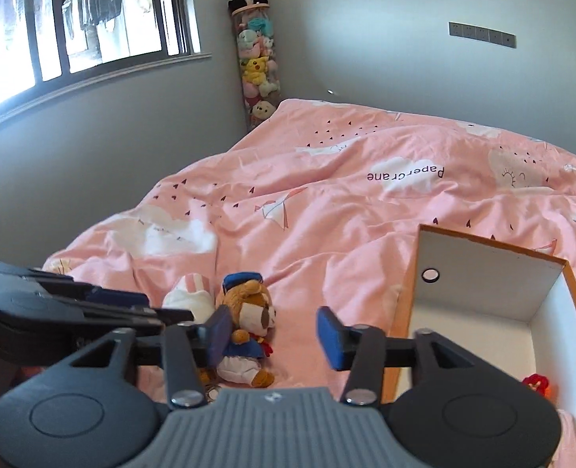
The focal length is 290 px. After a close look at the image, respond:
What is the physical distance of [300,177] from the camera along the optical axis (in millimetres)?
642

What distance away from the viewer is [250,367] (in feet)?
0.926

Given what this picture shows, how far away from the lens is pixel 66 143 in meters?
1.020

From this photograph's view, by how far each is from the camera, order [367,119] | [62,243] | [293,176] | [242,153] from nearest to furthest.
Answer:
[293,176] < [242,153] < [367,119] < [62,243]

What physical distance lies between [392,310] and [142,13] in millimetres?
1977

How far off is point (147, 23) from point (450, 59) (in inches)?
72.58

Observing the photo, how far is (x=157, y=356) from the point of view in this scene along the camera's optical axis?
80 millimetres

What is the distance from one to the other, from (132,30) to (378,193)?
5.590 ft

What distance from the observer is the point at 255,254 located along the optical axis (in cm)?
45.4

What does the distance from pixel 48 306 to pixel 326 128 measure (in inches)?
37.87

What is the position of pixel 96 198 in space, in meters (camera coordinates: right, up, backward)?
(-0.939, 0.182, -1.232)

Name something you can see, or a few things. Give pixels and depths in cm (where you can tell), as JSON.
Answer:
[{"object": "small red toy", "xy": [537, 383]}, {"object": "pink duvet", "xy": [359, 213], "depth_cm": 51.8}, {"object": "window", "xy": [63, 27]}, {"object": "blue cap", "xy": [242, 279], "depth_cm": 32.4}]

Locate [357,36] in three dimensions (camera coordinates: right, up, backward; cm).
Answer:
(46.1, 126.4, -155.2)

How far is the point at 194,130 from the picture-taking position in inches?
66.58

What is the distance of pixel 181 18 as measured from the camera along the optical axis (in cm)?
142.3

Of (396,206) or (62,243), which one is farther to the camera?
(62,243)

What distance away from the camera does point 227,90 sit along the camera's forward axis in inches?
72.62

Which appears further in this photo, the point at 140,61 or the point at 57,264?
the point at 140,61
